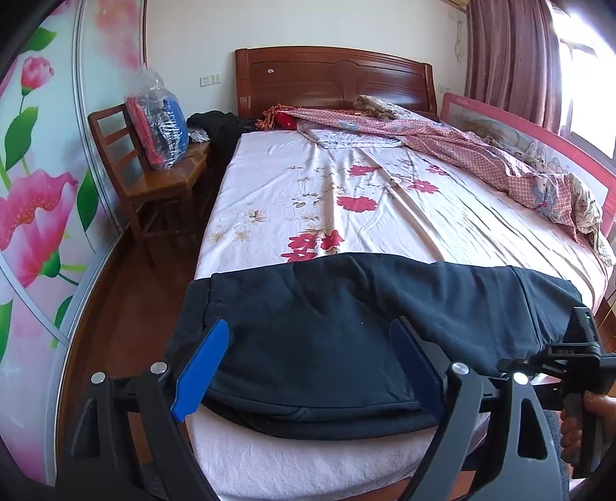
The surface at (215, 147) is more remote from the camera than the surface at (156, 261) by 0.18 metres.
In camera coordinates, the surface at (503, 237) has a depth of 0.46 metres.
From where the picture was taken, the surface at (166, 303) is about 0.95 metres away.
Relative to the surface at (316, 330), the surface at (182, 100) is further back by 1.15 metres.
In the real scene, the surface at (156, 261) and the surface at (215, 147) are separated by 0.79 metres, point to point.
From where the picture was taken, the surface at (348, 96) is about 1.59 metres away.
